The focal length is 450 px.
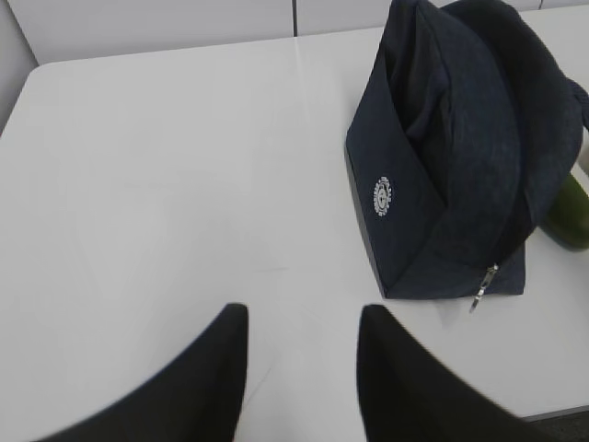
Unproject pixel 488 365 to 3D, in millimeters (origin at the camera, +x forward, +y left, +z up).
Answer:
(356, -151, -124)

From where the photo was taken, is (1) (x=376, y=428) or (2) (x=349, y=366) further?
(2) (x=349, y=366)

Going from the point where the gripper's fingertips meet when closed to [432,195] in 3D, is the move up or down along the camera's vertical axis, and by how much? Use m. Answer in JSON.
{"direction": "up", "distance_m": 0.042}

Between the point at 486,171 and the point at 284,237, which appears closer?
the point at 486,171

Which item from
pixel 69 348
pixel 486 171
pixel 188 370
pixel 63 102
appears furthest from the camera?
pixel 63 102

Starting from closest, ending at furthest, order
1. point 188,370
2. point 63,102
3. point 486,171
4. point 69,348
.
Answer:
point 188,370 → point 486,171 → point 69,348 → point 63,102

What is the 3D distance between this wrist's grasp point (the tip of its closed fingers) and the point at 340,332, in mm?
272

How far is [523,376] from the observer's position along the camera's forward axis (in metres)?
0.35

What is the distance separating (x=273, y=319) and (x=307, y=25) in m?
0.50

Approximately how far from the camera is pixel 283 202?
1.574ft

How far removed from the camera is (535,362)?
35.6 cm

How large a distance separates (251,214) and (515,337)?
0.27 meters

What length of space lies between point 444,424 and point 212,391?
0.04 meters

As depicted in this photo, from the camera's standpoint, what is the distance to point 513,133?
27.9cm

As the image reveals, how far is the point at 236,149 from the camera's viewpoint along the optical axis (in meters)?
0.54

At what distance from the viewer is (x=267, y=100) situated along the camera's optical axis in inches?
23.58

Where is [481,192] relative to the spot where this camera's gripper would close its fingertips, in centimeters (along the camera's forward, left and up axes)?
(15.7, -11.1, 4.3)

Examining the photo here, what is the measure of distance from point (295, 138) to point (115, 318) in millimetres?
281

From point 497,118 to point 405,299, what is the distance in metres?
0.18

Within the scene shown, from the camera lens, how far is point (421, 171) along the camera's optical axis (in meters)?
0.32

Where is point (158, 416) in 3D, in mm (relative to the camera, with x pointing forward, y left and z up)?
(67, 20, -31)

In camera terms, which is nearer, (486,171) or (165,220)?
(486,171)

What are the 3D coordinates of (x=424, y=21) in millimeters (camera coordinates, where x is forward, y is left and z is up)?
(320, -91, 129)

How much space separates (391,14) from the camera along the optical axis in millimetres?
394

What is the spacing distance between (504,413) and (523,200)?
0.24 m

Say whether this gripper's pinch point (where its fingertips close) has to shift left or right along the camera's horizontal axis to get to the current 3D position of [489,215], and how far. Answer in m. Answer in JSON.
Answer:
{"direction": "right", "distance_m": 0.118}

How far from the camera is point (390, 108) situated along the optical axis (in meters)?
0.38
